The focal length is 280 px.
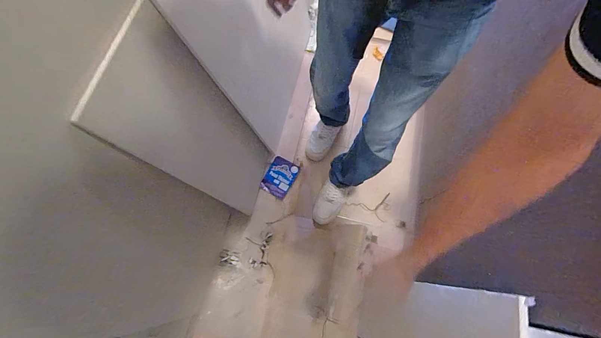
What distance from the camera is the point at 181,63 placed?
63.6cm

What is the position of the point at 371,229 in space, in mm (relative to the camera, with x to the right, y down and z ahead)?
(268, 227, 1046)

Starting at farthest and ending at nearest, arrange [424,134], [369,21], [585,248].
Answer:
[424,134]
[369,21]
[585,248]

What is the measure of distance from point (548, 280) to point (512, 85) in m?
0.430

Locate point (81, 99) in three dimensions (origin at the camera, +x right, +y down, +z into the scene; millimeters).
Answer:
(-358, -113, 451)

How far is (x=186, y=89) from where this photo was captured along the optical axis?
0.665 metres

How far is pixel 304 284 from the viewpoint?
97.5 centimetres

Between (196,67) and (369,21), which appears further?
(196,67)

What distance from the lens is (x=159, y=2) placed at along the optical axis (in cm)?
52.8

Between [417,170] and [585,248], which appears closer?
[585,248]

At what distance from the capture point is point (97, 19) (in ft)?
1.419

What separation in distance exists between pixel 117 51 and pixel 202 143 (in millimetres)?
299

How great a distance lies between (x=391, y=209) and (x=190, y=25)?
34.76 inches

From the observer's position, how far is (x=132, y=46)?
521mm

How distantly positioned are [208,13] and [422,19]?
1.578ft

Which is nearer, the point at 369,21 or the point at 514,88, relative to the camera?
the point at 369,21

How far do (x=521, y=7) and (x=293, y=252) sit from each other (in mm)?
933

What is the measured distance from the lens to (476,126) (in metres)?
0.726

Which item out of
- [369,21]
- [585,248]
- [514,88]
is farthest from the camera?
[514,88]

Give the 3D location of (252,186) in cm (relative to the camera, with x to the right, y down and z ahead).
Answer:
(-18.3, 6.8, 106.0)

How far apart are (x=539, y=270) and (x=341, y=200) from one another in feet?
2.186

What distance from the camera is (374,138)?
675mm

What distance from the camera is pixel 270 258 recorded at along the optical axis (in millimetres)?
1020
